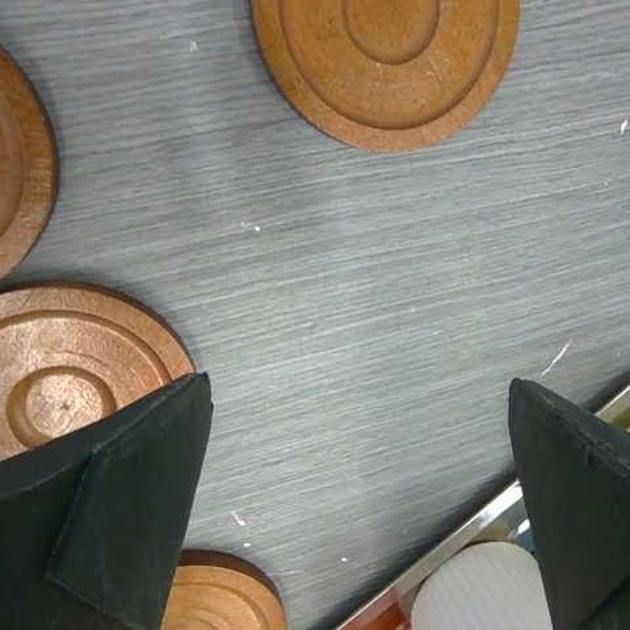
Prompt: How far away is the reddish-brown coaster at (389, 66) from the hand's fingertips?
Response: About 5.7 in from the reddish-brown coaster at (389, 66).

